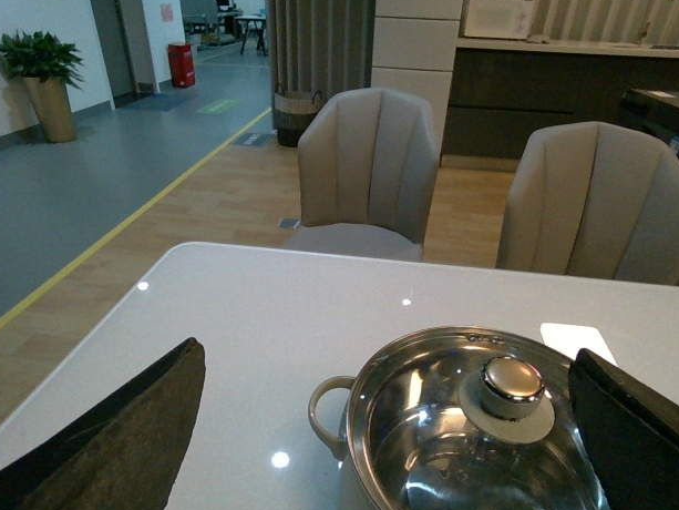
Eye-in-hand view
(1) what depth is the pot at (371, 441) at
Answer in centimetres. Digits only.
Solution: 34.6
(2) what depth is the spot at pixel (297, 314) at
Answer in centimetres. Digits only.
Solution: 71.0
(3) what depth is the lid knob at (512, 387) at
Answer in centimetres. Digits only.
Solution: 31.0
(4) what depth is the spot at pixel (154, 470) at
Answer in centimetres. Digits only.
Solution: 7.9
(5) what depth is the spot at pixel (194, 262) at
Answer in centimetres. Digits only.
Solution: 84.5
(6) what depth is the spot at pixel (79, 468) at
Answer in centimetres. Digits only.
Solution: 6.2
